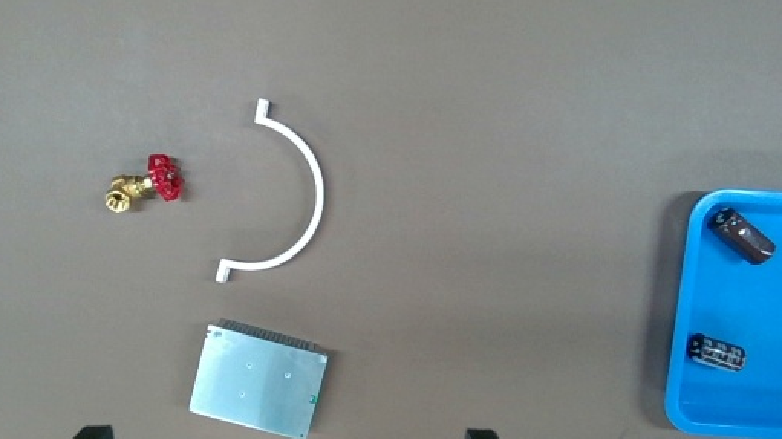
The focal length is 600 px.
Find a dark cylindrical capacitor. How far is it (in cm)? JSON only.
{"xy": [730, 227], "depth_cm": 60.5}
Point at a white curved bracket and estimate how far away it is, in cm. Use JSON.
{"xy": [262, 117], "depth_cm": 61.8}
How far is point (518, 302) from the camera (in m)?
0.648
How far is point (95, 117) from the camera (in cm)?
63.8
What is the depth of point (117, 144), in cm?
64.1
